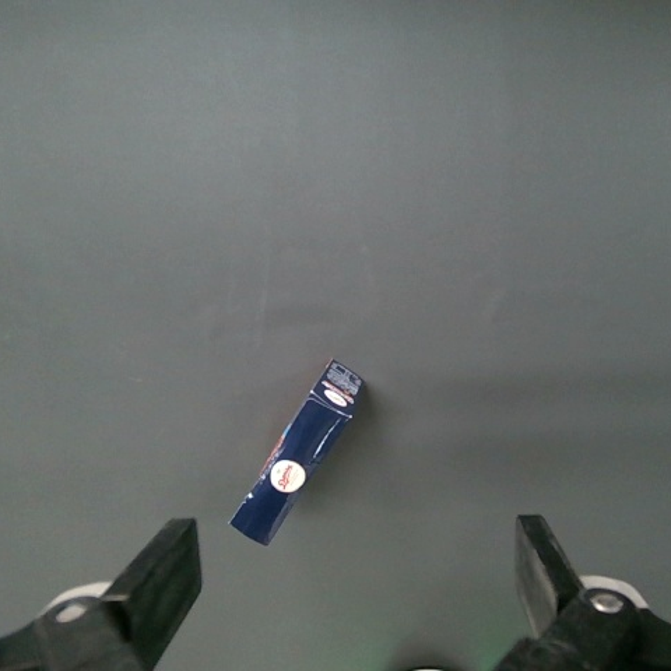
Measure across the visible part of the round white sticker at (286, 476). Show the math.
Actual span ≈ 3.0 cm
Endpoints: (270, 476), (305, 476)
Span in pixels = 305 - 270 = 35 px
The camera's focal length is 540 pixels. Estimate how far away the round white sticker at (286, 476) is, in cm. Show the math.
Distance from the camera = focal length × actual span / span in pixels = 540 × 3.0 / 35 = 46.3 cm
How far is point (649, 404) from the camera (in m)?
0.601
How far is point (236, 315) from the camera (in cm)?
59.1
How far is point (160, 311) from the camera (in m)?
0.590
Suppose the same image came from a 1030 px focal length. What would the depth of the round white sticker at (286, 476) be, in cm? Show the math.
Distance from the camera = focal length × actual span / span in pixels = 1030 × 3.0 / 35 = 88.3 cm
